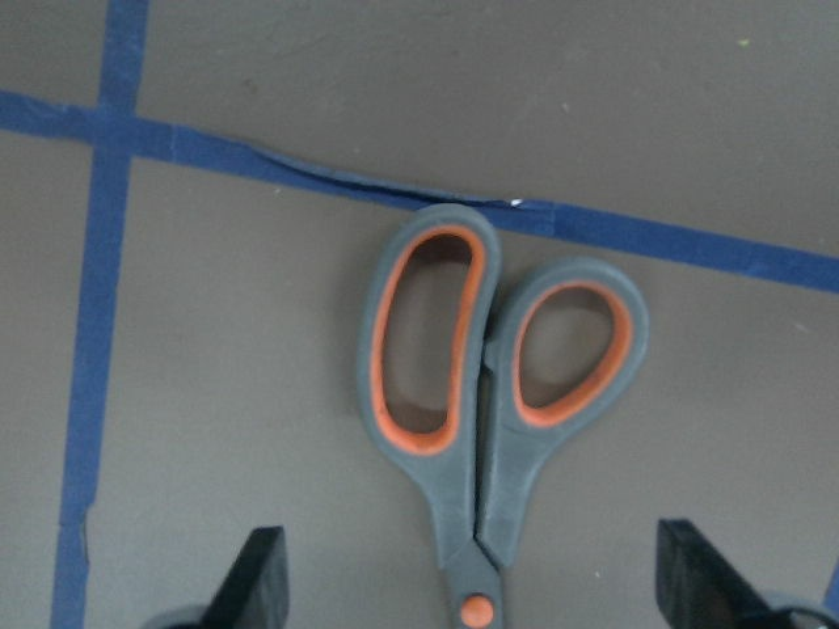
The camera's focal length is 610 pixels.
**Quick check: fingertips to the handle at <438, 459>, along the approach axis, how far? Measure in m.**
0.02 meters

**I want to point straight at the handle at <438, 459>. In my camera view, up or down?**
up

